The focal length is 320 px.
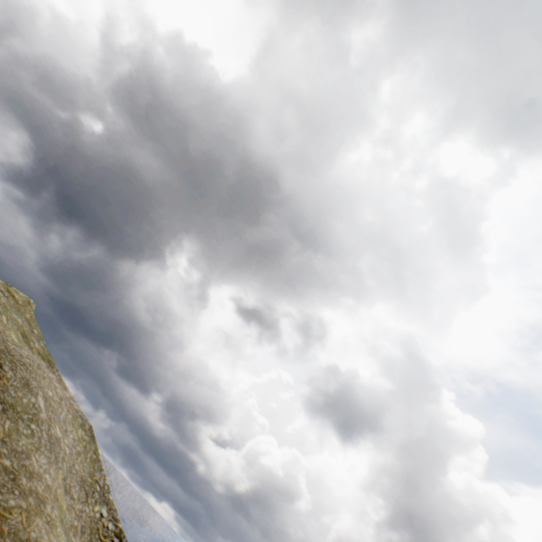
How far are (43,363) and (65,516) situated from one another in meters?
27.2

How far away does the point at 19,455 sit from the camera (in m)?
25.3

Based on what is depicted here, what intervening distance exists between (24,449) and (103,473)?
22315mm

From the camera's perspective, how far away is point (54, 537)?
23107 millimetres

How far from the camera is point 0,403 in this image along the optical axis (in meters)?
27.3

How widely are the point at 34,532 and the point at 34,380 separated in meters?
16.0

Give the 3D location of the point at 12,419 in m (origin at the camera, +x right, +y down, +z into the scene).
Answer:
(-20.66, 11.92, 27.29)

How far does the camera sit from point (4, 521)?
65.4 feet

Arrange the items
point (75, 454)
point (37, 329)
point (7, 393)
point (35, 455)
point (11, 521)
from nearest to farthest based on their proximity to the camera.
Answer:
point (11, 521), point (35, 455), point (7, 393), point (75, 454), point (37, 329)

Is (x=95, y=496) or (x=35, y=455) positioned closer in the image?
(x=35, y=455)

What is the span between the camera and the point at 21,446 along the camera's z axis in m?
26.4

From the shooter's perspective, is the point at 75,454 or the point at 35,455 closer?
the point at 35,455

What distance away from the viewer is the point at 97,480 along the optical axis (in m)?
42.2

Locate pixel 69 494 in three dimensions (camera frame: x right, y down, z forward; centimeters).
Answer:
(-1997, 2225, 3365)

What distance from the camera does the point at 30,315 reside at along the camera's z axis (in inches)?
2357

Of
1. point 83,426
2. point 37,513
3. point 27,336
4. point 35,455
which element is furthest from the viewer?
point 27,336

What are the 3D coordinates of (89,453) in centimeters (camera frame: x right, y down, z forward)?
(-2368, 2394, 4403)

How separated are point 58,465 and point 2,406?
9045mm

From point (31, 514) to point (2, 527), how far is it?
8.52ft

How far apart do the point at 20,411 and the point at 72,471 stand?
11972mm

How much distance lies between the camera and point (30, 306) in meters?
62.3

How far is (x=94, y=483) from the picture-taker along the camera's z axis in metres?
41.3

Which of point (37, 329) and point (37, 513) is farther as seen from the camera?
point (37, 329)
